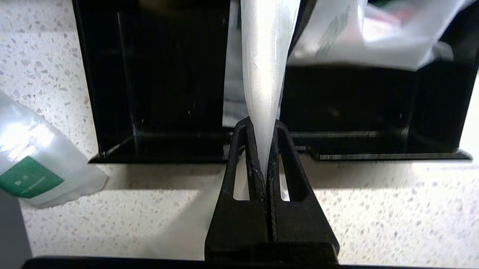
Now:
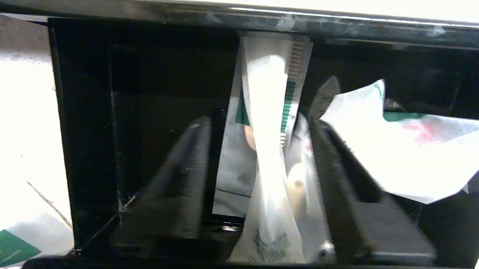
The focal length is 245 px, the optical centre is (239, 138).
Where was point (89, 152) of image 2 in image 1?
[103, 62]
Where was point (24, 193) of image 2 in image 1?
[42, 123]
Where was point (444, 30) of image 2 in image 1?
out of view
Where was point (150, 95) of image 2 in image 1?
[155, 11]
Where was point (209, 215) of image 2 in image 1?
[220, 128]
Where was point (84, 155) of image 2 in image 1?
[99, 62]
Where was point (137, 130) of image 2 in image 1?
[145, 48]
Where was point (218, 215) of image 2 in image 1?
[228, 126]
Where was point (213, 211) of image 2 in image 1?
[223, 125]
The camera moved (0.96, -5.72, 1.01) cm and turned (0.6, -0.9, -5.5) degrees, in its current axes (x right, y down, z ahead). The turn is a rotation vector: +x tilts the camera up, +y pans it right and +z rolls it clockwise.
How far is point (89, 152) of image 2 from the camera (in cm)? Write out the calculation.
Same point in image 1: (103, 62)
Lens distortion: small
Corrected for the turn = (103, 62) rotated by (-0.6, 0.9, 5.5) degrees = (116, 53)
Disparity in y = 53 - 152 = -99 px
Pixels from centre = 53 - 138 = -85 px
Depth = (focal length × move down - pixels from centre × move ahead) / disparity = (245 × (-5.72) - (-85) × 1.01) / (-99) = (-1401.4 - (-85.85)) / (-99) = -1315.55 / (-99) = 13.3 cm
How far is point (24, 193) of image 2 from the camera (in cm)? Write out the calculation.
Same point in image 1: (42, 123)
Lens distortion: small
Corrected for the turn = (42, 123) rotated by (-0.6, 0.9, 5.5) degrees = (51, 107)
Disparity in y = 107 - 193 = -86 px
Pixels from centre = 107 - 138 = -31 px
Depth = (focal length × move down - pixels from centre × move ahead) / disparity = (245 × (-5.72) - (-31) × 1.01) / (-86) = (-1401.4 - (-31.31)) / (-86) = -1370.09 / (-86) = 15.9 cm
